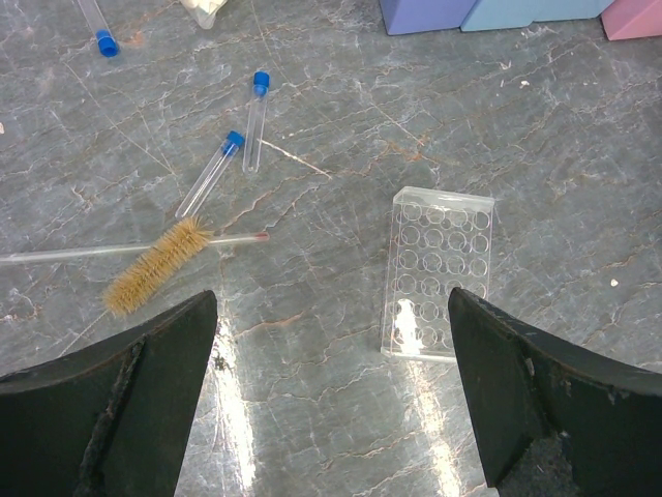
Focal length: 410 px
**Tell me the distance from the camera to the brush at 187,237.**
0.302 metres

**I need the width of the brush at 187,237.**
0.025 metres

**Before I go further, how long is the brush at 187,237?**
0.089 metres

